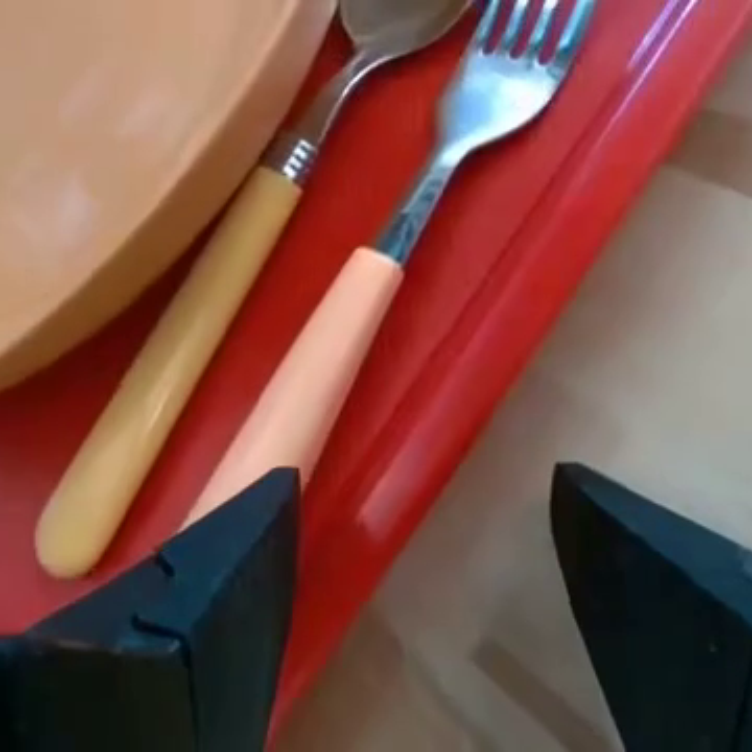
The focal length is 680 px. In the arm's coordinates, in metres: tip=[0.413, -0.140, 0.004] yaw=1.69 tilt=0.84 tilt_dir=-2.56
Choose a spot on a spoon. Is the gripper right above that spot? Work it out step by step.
Spoon: pixel (182, 366)
Where the gripper would land: (433, 493)
Error right in the picture ≈ -0.056 m
Error up in the picture ≈ 0.032 m
Picture right, in the arm's axes = (cos(yaw), sin(yaw)) = (cos(1.69), sin(1.69)) = (-0.119, 0.993)
Picture up, in the arm's axes = (-sin(yaw), cos(yaw)) = (-0.993, -0.119)
Move = error right · picture right + error up · picture up = -0.056 · (-0.119, 0.993) + 0.032 · (-0.993, -0.119) = (-0.025, -0.059) m
Goal = tip + move = (0.413, -0.140) + (-0.025, -0.059) = (0.388, -0.199) m
Distance to move = √((-0.025)² + (-0.059)²) = 0.064 m
Lined up (within 0.02 m)? 0.064 ≥ 0.02, so no
